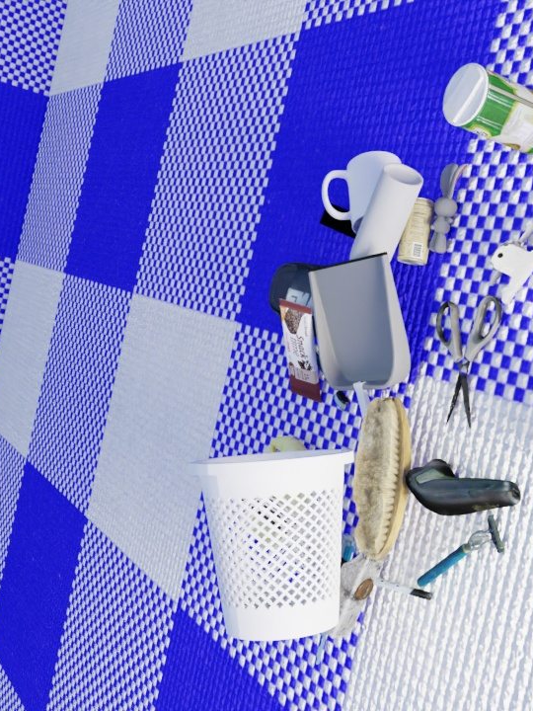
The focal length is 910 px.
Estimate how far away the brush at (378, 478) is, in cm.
106.9
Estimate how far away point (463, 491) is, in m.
0.983
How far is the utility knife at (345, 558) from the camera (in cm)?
119.6
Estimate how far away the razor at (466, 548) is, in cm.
101.8
